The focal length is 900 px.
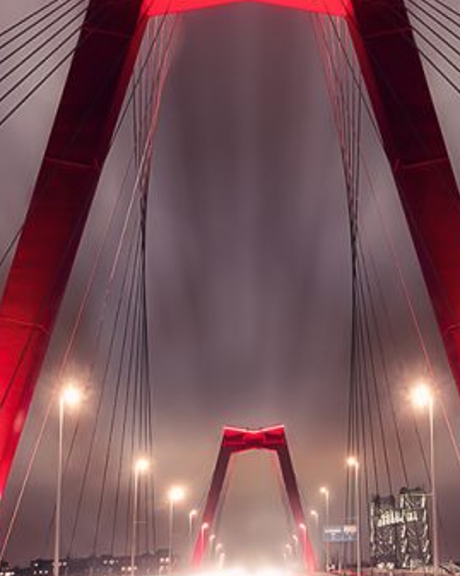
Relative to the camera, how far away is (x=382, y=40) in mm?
32290

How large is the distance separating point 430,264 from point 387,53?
7.93 metres

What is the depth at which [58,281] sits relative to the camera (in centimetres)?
3064

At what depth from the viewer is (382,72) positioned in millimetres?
31862

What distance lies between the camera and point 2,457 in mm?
28303

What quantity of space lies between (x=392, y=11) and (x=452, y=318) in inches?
460

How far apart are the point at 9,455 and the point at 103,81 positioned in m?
13.6

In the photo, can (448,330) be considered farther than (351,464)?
No

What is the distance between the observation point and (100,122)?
3226 cm

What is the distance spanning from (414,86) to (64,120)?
12.5 metres

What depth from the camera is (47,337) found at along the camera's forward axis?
30.4 meters

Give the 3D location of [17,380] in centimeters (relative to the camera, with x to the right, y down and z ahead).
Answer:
(-687, 300, 2904)

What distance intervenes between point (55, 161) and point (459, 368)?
15.5 m

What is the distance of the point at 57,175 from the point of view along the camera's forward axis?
103 ft

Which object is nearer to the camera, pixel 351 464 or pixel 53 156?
pixel 53 156

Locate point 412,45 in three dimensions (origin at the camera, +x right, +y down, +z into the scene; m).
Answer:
(6.50, -8.60, 32.21)

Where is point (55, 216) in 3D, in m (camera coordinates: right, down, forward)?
(-5.97, -2.44, 31.00)

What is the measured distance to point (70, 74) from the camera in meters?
33.0

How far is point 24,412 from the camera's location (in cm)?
2976

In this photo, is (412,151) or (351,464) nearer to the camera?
(412,151)

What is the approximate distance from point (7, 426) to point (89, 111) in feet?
38.2
